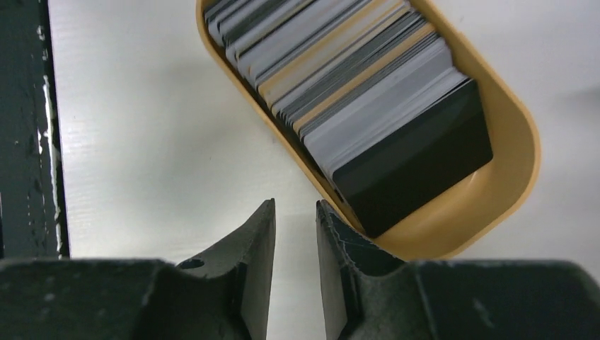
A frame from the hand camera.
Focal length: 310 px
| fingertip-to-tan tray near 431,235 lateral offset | right: 79 mm |
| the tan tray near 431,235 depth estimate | 176 mm |
